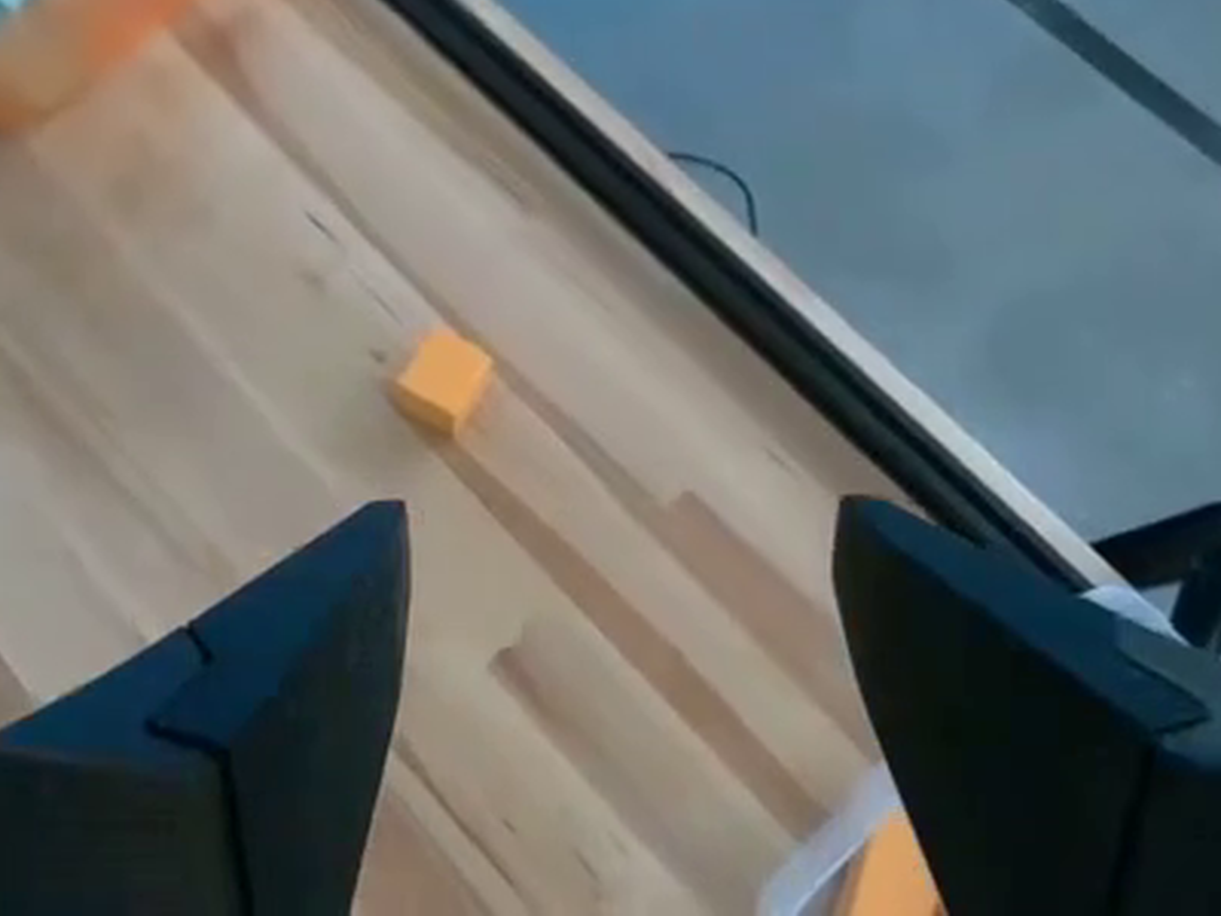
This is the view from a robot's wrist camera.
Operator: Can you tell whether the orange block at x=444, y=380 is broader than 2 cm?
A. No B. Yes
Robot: B
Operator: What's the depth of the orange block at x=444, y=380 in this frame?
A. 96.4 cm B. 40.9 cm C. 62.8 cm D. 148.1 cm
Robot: B
